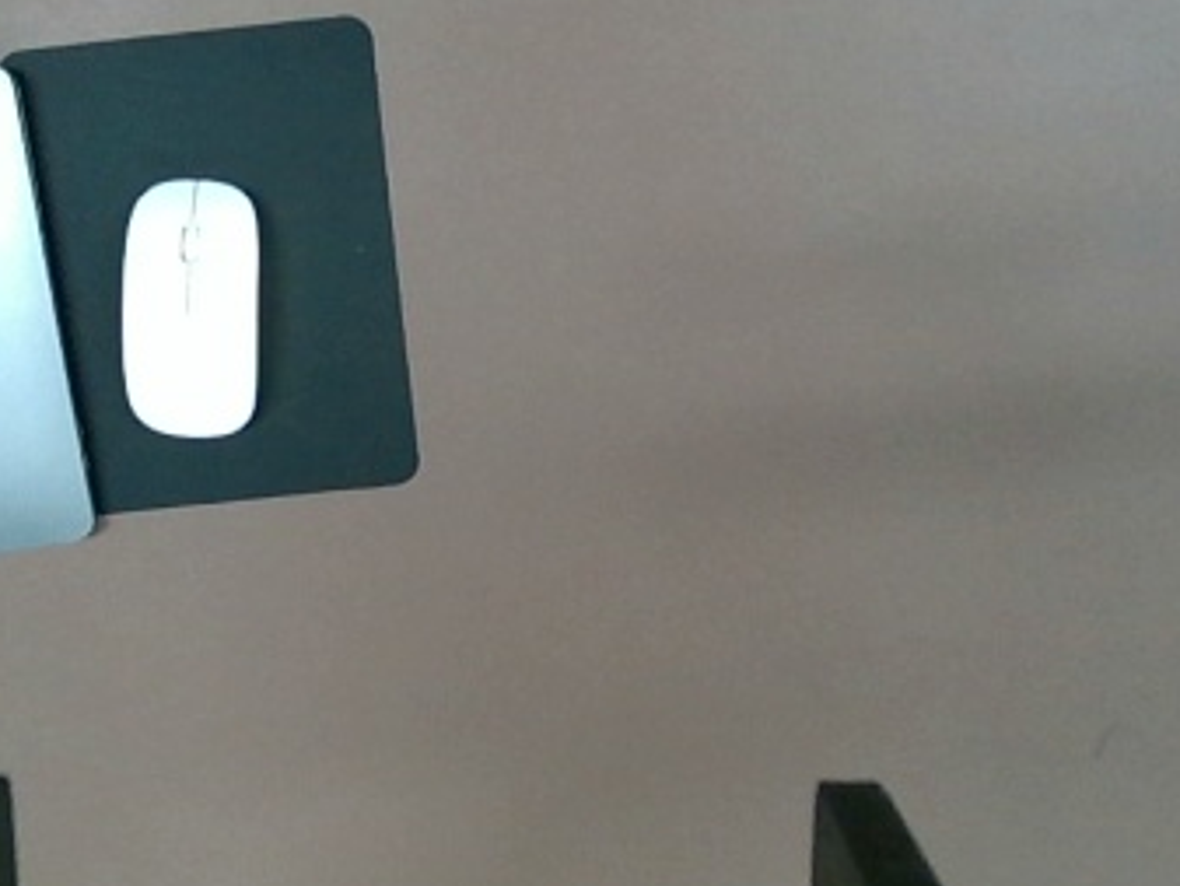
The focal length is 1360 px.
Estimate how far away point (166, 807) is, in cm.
63.4
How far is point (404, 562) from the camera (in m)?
0.620
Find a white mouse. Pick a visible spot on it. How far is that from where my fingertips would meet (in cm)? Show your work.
Where the fingertips would meet: pixel (412, 850), depth ≈ 16.4 cm
White mouse: pixel (194, 232), depth ≈ 57.9 cm
Forward = object depth - fingertip depth = 57.9 - 16.4 = 41.5 cm
Right of the fingertips ≈ -11.9 cm
Down from the fingertips ≈ -10.7 cm
Total distance = √(forward² + right² + down²) = √(41.5² + (-11.9)² + (-10.7)²) = 44.5 cm
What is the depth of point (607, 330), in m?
0.606
